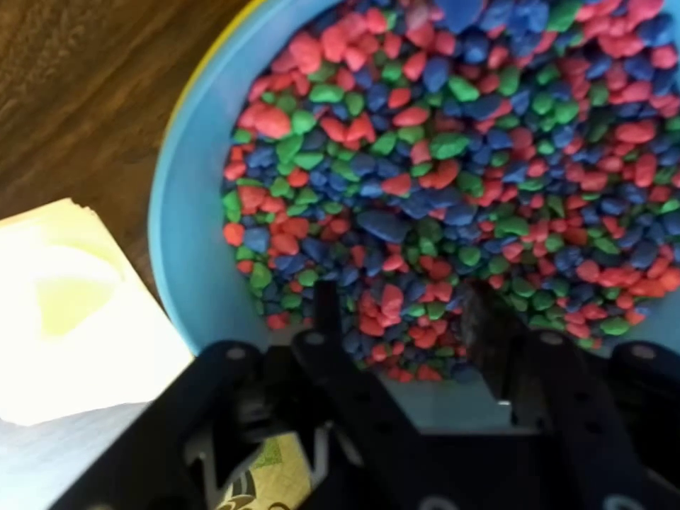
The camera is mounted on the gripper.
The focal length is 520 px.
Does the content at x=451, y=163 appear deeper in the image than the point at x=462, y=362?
no
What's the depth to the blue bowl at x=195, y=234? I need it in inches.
The camera is 6.0 in from the blue bowl at x=195, y=234.
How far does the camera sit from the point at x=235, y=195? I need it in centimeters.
I'd say 16.1 cm.
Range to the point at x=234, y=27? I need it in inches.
That's 4.2 in.
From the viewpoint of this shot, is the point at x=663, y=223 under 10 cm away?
no
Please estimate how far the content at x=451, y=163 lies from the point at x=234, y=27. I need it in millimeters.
Best guess: 74 mm.
